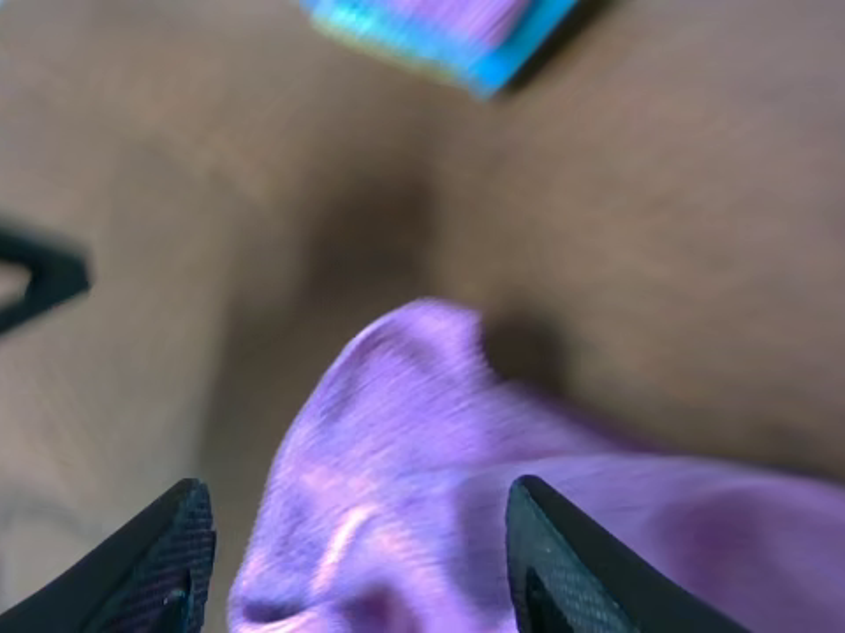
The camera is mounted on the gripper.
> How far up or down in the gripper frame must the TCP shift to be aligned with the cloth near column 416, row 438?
down: 3.7 cm
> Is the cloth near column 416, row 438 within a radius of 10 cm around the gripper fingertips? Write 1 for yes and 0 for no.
1
